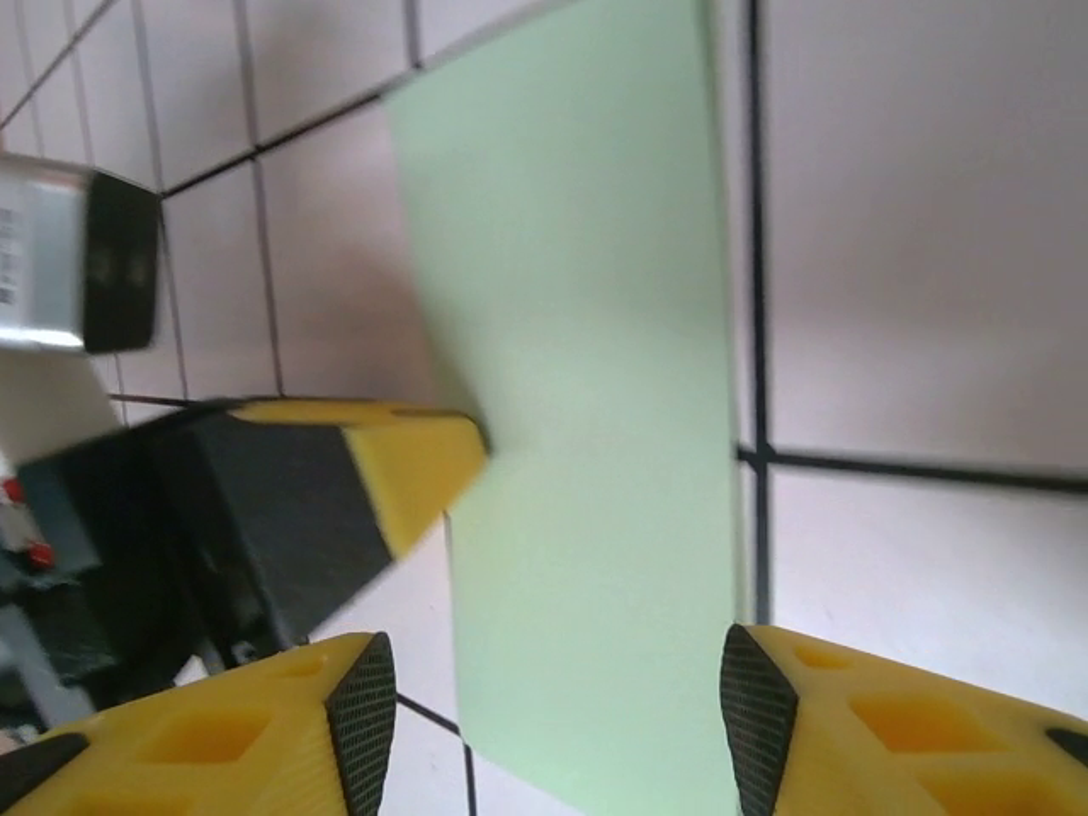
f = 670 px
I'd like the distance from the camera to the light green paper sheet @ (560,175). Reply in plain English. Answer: Roughly 15.9 cm.
